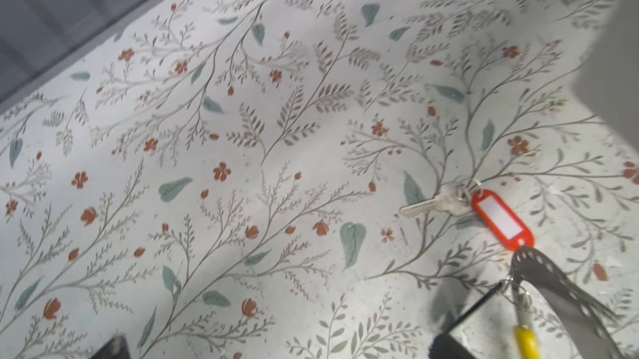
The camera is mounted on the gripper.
To open up space between the gripper and the yellow segment located at [526, 341], which way should the gripper move sideways?
(A) right
(B) left
Answer:
(B) left
Left or right: in which direction does the red tag located at [497, 215] need to move to be horizontally centred, with the camera kept still?
(A) left
(B) right
Answer:
(A) left
To bring the red tag located at [497, 215] over to the yellow segment located at [526, 341], does the robot need to move it down or up in the image?
(A) down
(B) up
Answer:
(A) down
After the gripper moves 2.9 cm in its pointing direction, are the fingertips beyond the point level with the yellow segment located at [526, 341]?
(A) No
(B) Yes
Answer:
(A) No
